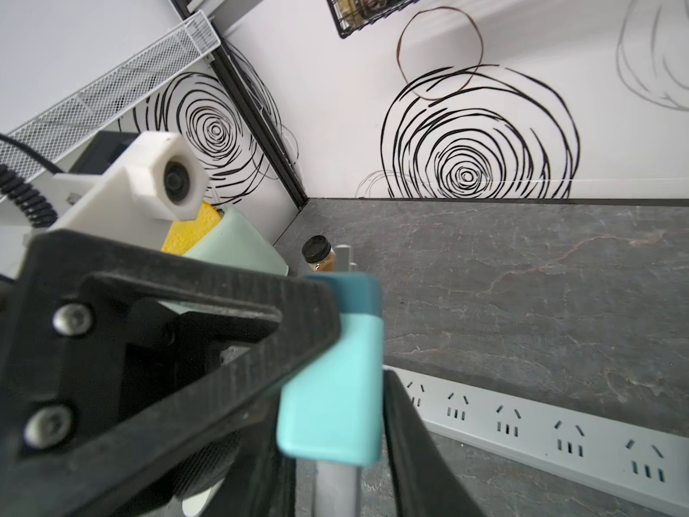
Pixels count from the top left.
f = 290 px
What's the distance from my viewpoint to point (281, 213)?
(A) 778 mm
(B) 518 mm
(A)
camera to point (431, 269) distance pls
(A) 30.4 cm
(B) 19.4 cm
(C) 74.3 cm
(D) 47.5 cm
(D)
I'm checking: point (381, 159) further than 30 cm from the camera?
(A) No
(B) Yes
(B)
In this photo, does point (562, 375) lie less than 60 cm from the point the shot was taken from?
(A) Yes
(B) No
(A)
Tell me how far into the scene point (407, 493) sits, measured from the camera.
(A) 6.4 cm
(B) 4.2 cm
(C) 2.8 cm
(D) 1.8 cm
(A)
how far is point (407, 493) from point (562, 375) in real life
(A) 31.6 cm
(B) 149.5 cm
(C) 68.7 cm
(A)
